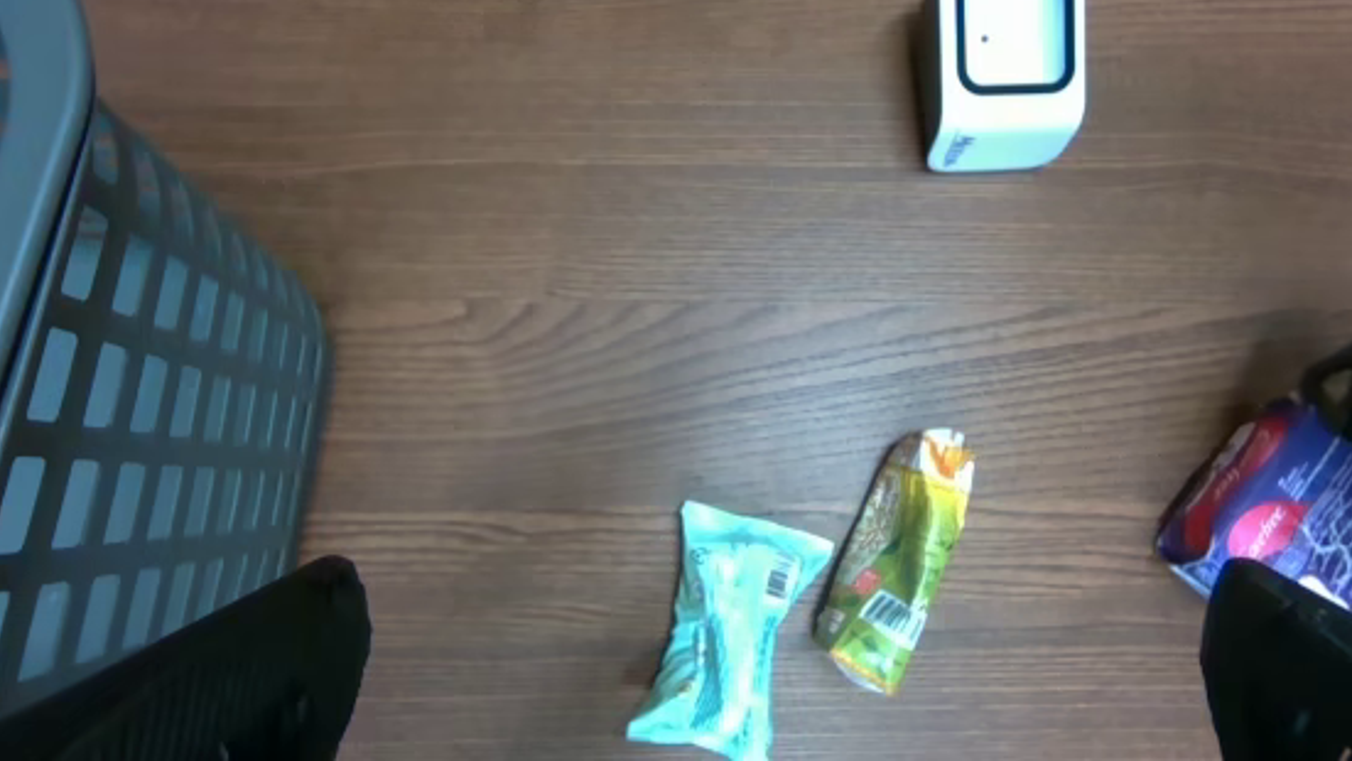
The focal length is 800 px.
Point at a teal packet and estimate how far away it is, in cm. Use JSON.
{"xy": [754, 560], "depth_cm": 43.2}
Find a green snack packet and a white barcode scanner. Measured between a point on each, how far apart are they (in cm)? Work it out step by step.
Green snack packet: at (911, 514), depth ≈ 43.0 cm
White barcode scanner: at (999, 35), depth ≈ 46.6 cm
Gap across the image ≈ 27.8 cm
Depth gap = 46.6 − 43.0 = 3.6 cm
Total distance = √(gap across the image² + depth gap²) = √(27.8² + 3.6²) = 28.0 cm
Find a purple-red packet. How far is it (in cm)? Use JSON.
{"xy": [1299, 502], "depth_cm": 42.5}
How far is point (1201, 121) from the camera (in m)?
0.551
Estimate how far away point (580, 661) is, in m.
0.441
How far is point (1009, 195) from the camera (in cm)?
52.5
